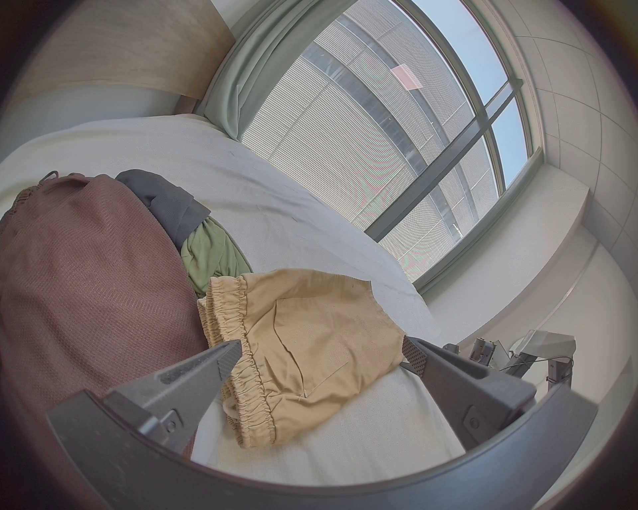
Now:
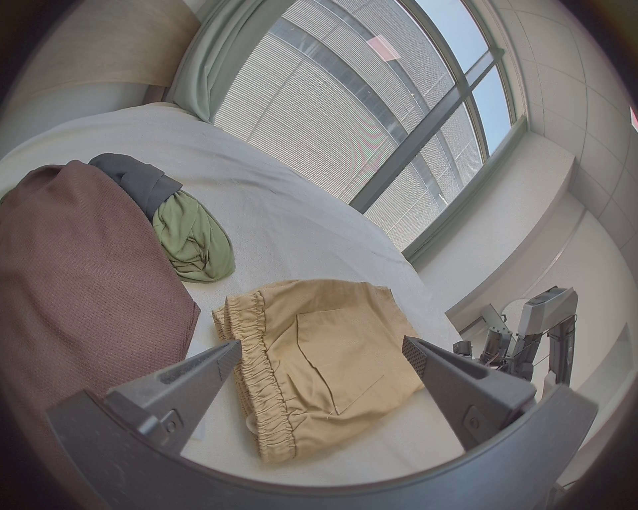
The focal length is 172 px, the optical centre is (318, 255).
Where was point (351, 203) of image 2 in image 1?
[366, 231]
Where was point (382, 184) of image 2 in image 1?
[398, 212]
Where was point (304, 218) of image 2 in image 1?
[322, 248]
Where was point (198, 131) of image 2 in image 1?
[226, 150]
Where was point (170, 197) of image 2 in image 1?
[200, 226]
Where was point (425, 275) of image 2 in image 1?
[435, 307]
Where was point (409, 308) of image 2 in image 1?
hidden
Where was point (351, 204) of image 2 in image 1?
[366, 232]
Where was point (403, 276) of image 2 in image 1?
[414, 309]
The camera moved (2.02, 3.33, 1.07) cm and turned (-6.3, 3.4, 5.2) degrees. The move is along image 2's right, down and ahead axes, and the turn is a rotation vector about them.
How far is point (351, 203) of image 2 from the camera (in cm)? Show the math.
Same point in image 1: (366, 231)
Lens distortion: small
Corrected for the turn = (366, 231) rotated by (6.3, -3.4, -5.2) degrees = (353, 208)
Parallax in y = 208 - 203 = 5 px, too small to triangulate
Depth ≈ 154.7 cm
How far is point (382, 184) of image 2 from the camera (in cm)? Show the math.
Same point in image 1: (398, 212)
Lens distortion: small
Corrected for the turn = (398, 212) rotated by (6.3, -3.4, -5.2) degrees = (383, 186)
Parallax in y = 186 - 184 = 2 px, too small to triangulate
Depth ≈ 133.3 cm
